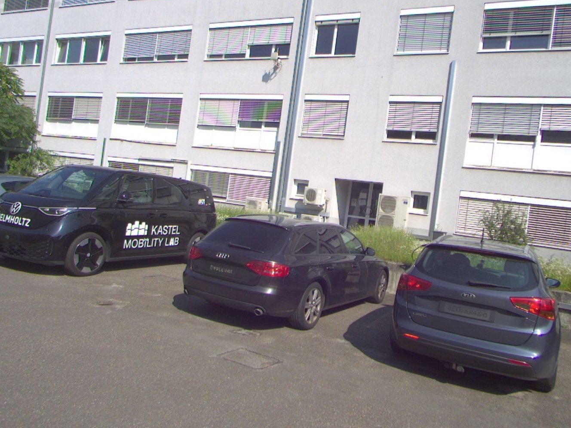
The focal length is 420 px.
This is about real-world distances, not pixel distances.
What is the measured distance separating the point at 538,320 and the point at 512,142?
14.6m

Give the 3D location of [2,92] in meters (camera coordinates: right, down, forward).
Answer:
(-14.48, -6.04, 23.11)

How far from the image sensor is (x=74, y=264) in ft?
23.7

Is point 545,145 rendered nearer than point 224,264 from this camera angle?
No

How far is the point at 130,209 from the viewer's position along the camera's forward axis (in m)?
8.18

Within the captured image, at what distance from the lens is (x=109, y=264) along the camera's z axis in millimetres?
8836

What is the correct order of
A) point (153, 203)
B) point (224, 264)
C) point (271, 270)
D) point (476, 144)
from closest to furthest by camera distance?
point (271, 270) < point (224, 264) < point (153, 203) < point (476, 144)

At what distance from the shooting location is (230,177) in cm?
1835

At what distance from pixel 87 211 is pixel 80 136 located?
17832mm

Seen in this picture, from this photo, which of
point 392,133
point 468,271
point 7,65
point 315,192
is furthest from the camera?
point 7,65

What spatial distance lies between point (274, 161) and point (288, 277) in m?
12.3

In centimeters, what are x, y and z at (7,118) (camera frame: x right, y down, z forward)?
(-1305, -434, 2114)

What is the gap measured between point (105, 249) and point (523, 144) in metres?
12.4

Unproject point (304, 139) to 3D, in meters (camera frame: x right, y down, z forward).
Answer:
(0.75, -2.81, 16.69)

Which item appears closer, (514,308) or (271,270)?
(514,308)

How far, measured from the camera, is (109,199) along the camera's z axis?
9415 millimetres

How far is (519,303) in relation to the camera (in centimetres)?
390

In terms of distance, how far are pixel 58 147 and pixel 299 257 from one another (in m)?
22.3

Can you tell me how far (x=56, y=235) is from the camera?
6965 millimetres

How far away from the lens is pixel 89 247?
739 centimetres

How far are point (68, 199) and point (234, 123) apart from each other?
11.7 m

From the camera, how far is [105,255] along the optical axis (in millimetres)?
7753

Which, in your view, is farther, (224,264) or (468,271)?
(224,264)
